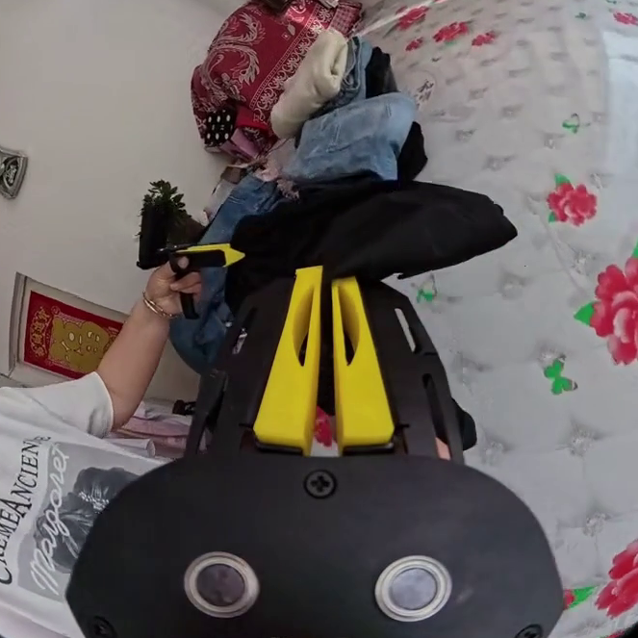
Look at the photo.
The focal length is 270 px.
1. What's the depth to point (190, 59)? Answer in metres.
1.123 m
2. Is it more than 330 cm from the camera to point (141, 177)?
nope
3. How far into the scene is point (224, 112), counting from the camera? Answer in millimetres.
1173 mm
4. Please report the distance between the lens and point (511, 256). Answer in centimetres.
32.3 cm
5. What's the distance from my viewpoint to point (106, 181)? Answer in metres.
1.288 m
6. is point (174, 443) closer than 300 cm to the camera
yep
